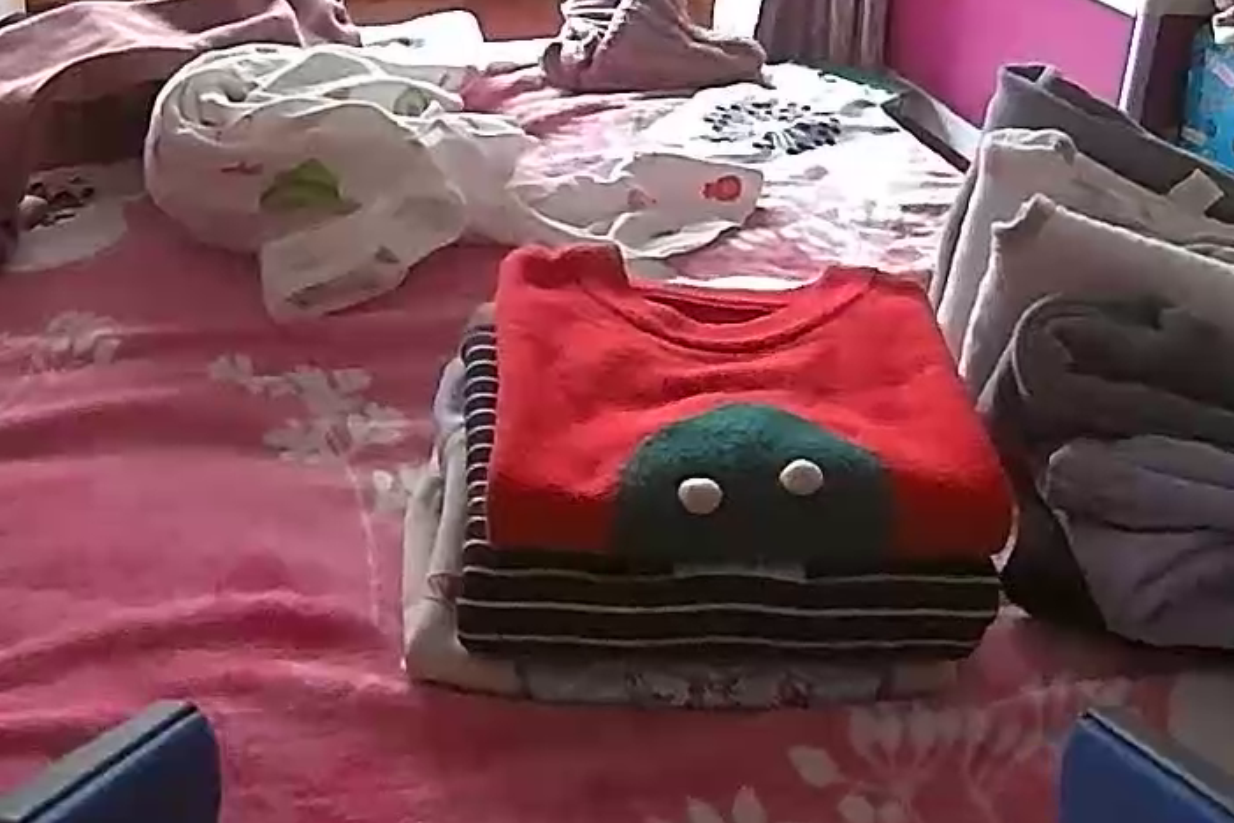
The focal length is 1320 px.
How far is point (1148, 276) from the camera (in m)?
0.533
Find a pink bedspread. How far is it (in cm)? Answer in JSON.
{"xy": [36, 509], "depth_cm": 56.6}
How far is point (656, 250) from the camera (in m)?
0.814
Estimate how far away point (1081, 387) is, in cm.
53.2
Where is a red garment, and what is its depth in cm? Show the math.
Position in the image: (602, 357)
Opposite edges: (502, 393), (983, 430)
Apparent span = √((983 − 502)² + (430 − 393)²) = 482 px
Real span ≈ 18.2 cm
Depth = focal length × real span / apparent span = 1320 × 18.2 / 482 = 49.8 cm
